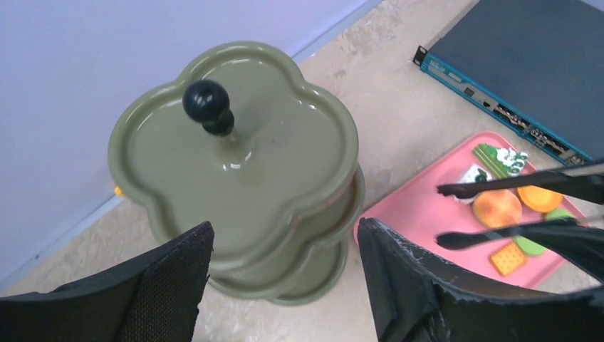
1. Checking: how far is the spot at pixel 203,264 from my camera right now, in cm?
13.0 centimetres or so.
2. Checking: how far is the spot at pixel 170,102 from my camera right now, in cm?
26.9 centimetres or so.
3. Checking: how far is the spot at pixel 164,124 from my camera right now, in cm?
26.3 centimetres or so.
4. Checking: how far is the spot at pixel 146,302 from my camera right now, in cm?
8.1 centimetres or so.
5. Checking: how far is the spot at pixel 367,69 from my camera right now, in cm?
58.0 centimetres or so.
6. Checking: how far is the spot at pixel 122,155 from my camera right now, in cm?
24.4 centimetres or so.
